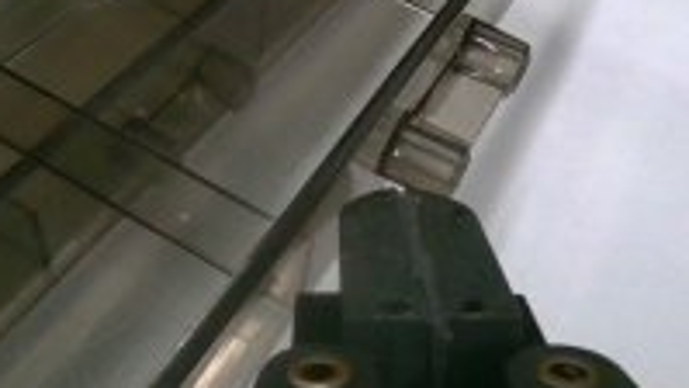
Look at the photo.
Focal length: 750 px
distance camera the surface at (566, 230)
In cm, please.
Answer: 17.3 centimeters
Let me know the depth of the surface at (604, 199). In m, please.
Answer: 0.181 meters
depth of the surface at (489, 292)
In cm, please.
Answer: 8.2 centimeters
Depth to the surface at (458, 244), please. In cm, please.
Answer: 9.2 centimeters
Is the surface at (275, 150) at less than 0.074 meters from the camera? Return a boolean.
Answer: false
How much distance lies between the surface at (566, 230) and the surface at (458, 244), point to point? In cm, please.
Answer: 8.8 centimeters
